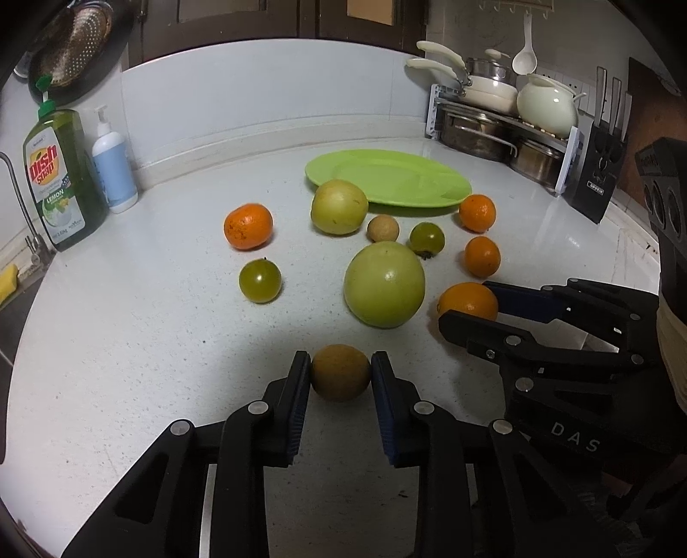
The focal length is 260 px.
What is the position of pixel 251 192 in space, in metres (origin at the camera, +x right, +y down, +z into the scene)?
(-0.115, -0.126, 0.309)

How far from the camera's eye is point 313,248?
0.218 metres

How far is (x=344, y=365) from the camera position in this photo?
0.106 metres

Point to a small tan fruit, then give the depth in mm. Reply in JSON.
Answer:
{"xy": [341, 372], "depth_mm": 104}

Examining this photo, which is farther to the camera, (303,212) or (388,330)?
(303,212)

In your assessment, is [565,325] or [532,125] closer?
[565,325]

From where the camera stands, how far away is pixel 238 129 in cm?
41.1

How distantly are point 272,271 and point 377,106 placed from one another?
1.898ft

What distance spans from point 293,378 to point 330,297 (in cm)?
9.0

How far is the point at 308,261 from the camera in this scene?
0.673ft

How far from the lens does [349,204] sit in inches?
8.05

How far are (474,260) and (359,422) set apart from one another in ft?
0.474

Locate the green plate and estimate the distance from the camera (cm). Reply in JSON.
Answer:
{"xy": [388, 178], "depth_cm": 33.3}

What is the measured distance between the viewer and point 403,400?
8.0cm

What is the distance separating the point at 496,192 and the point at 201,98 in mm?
538

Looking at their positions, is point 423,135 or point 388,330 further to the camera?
point 423,135

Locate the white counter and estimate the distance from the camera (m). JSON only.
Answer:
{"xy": [128, 365], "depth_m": 0.128}

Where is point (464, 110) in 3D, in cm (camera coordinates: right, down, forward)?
(29.6, -43.5, 47.1)

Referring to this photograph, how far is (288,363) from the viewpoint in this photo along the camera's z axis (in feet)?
0.461

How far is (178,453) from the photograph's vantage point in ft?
0.166

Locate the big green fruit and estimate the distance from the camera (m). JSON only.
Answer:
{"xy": [384, 284], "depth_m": 0.136}
